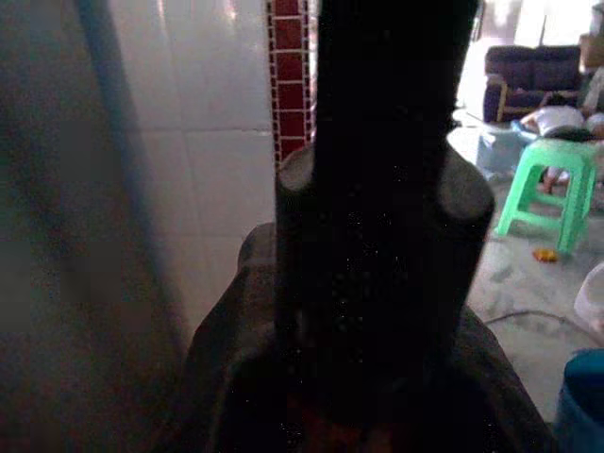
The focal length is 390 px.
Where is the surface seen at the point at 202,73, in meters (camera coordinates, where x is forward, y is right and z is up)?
(0.701, -0.180, 0.281)

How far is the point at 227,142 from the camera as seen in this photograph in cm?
75.3

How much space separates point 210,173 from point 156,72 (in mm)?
210

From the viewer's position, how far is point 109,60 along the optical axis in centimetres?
71.8

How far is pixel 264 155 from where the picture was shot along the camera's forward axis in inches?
29.58

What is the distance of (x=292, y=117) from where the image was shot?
70.3 cm

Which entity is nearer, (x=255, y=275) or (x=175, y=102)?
(x=255, y=275)

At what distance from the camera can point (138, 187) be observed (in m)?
0.84

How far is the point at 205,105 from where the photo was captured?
0.73m

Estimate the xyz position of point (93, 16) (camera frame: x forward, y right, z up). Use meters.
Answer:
(0.688, -0.369, 0.377)

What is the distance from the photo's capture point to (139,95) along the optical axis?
0.74 meters

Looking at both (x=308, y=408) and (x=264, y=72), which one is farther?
(x=264, y=72)

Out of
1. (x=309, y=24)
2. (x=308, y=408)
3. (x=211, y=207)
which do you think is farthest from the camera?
(x=211, y=207)

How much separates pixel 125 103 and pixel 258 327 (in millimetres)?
809

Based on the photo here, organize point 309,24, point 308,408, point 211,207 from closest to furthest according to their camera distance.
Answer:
point 308,408, point 309,24, point 211,207

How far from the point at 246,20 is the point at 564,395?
94.2cm

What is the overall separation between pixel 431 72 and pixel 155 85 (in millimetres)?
776

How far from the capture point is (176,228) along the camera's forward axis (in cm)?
86.9

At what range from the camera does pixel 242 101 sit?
0.71m

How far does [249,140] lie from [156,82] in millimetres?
202

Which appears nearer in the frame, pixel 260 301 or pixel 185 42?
pixel 260 301

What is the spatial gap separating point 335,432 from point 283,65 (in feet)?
2.21

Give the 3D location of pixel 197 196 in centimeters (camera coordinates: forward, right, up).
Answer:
(82.2, -22.0, 6.6)
